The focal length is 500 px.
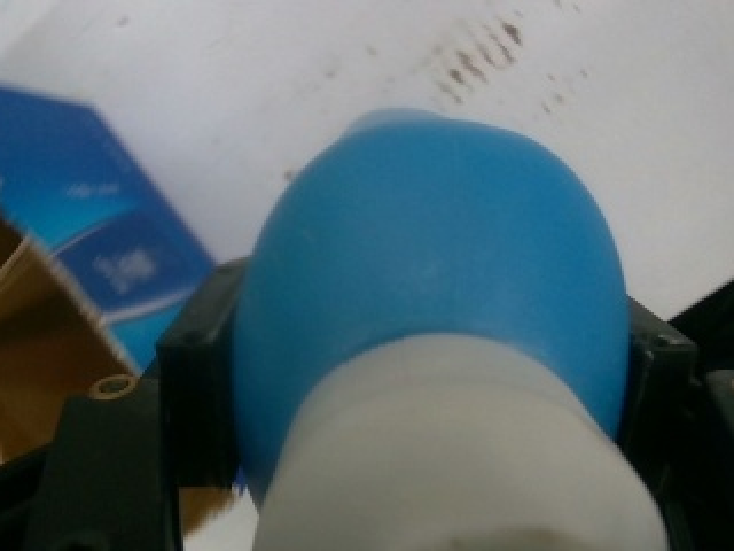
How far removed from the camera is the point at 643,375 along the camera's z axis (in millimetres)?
78

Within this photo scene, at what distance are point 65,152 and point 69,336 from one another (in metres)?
0.124

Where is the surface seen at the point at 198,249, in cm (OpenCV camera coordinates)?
(-12.3, -1.9, 35.8)

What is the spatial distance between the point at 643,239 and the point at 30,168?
38.9 cm

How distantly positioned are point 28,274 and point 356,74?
23.6 cm

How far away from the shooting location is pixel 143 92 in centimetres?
34.6

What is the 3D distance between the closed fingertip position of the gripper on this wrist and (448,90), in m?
0.271

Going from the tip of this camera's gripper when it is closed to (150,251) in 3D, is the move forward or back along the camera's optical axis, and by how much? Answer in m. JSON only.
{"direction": "forward", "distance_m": 0.180}

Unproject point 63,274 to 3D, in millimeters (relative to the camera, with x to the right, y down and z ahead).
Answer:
(-134, 0, 212)

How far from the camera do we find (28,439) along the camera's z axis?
0.258 metres

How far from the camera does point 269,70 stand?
1.121 ft

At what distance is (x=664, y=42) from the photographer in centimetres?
33.5

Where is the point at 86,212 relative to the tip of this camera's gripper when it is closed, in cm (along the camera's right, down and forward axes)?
(-15.7, -4.0, 14.6)

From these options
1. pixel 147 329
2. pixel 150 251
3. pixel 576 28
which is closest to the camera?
pixel 147 329

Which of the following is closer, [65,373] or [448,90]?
[65,373]

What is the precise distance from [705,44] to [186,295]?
37.4 centimetres

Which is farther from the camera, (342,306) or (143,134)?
(143,134)

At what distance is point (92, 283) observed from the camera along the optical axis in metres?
0.225

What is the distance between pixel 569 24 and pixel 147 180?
1.016 ft

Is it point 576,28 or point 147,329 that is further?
point 576,28

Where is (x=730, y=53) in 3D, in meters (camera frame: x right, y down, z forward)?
(0.240, -0.146, 0.336)

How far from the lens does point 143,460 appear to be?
0.057 meters

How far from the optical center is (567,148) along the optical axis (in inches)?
13.81

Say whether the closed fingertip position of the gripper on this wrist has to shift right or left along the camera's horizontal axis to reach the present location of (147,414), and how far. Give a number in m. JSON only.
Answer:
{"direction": "left", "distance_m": 0.035}

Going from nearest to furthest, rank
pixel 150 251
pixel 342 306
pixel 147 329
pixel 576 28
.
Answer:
pixel 342 306 → pixel 147 329 → pixel 150 251 → pixel 576 28

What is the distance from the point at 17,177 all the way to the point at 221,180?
14.6cm

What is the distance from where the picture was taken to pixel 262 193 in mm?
361
